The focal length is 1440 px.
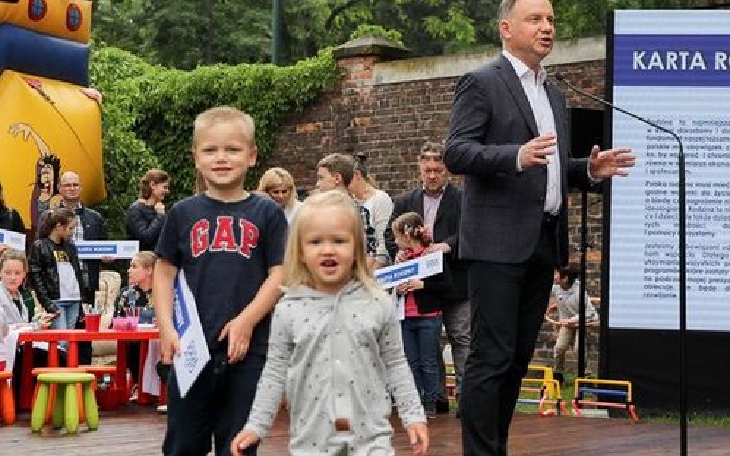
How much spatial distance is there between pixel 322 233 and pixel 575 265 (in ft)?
29.6

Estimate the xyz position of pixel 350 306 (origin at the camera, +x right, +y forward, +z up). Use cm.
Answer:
(-4, 378, -21)

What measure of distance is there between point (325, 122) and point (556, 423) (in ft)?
22.6

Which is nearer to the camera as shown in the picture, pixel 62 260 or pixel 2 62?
pixel 62 260

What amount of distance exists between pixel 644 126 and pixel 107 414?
4.02 metres

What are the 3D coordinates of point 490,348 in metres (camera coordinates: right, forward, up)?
(0.48, 5.42, -0.46)

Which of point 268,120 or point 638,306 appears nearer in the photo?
point 638,306

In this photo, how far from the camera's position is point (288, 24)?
32819mm

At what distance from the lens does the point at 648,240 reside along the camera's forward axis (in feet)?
30.9

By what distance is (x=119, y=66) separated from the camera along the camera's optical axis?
1828cm

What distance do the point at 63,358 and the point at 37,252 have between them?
2.98ft

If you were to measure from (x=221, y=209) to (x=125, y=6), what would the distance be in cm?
3036

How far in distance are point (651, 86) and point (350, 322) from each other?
6.20 metres

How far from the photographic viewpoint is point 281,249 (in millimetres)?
4350

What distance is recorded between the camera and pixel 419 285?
350 inches

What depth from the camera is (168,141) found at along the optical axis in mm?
16867

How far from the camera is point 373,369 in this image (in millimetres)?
3771

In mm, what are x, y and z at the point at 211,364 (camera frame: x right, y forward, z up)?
(-451, 4270, -404)

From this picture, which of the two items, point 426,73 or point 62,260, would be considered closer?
point 62,260

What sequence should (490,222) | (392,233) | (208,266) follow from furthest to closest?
(392,233), (490,222), (208,266)

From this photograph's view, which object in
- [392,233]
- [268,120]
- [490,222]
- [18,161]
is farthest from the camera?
[268,120]

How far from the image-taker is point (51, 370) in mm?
8554

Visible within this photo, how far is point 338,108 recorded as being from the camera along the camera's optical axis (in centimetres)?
1487
